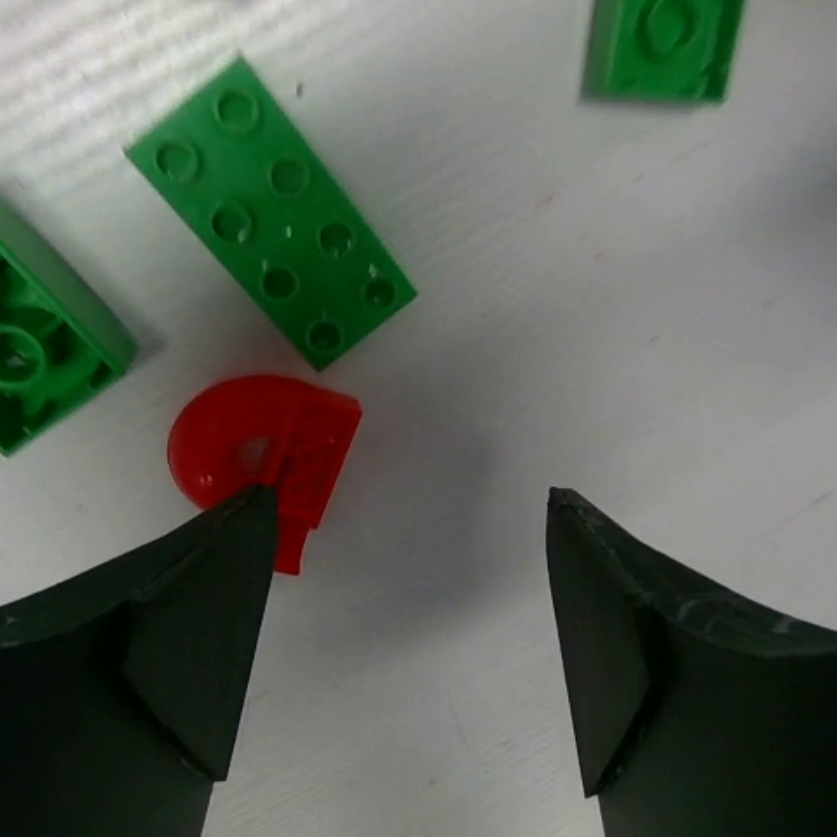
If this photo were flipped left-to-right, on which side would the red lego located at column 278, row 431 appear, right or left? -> Right.
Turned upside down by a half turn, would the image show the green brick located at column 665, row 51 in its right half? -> No.
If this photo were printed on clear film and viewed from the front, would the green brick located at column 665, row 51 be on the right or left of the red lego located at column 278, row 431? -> Right.
